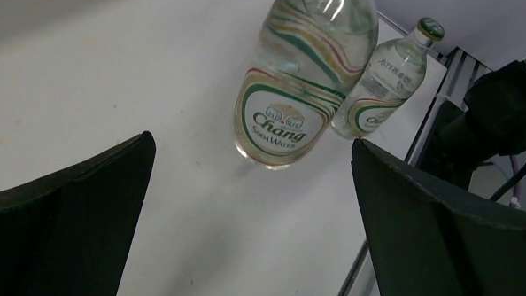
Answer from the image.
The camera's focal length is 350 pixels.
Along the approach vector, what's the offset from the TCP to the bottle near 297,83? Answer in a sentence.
Moving straight along its axis, the tool tip reaches the level of the bottle near 297,83 after 1.8 in.

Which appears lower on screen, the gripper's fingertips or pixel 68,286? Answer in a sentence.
Pixel 68,286 is lower in the shot.

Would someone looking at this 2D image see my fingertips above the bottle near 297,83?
No.

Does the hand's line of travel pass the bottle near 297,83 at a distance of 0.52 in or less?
no

